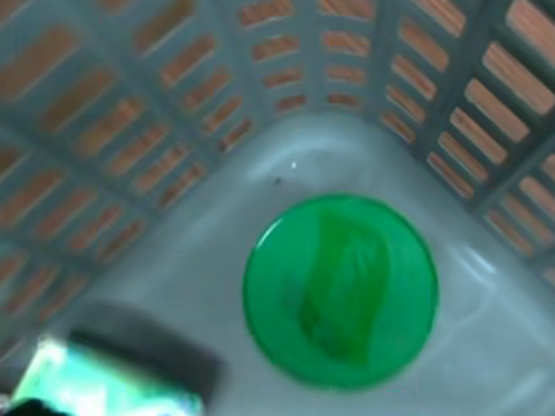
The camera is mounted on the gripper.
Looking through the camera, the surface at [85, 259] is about 26 cm away.
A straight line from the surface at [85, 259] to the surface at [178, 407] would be 7 cm long.
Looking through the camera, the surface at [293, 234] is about 20 cm away.
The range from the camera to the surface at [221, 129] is 26 cm.
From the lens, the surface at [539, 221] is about 21 cm away.
